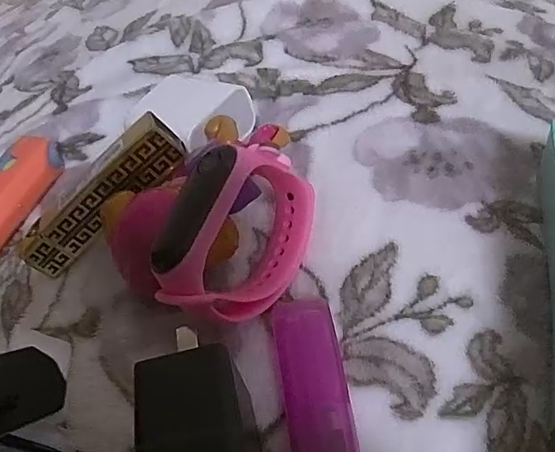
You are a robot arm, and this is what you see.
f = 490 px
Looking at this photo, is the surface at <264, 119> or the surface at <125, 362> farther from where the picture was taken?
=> surface at <264, 119>
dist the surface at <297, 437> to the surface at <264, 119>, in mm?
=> 150
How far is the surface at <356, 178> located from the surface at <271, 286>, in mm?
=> 63
